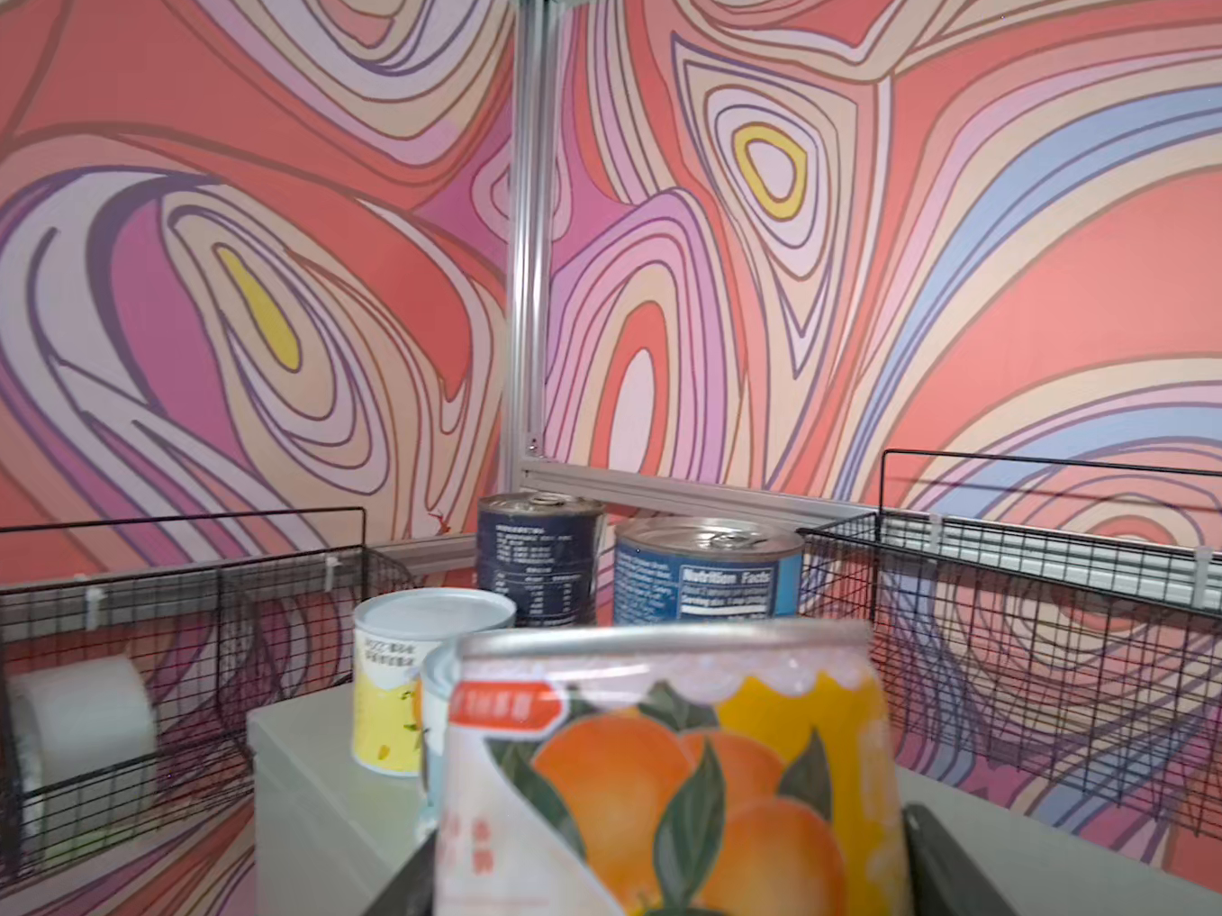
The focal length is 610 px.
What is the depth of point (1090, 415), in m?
0.424
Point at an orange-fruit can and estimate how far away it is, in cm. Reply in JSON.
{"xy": [671, 858], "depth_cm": 6.3}
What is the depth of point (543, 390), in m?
0.727
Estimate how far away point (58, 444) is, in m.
0.420
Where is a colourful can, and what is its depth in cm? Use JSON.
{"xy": [695, 569], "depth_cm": 23.6}
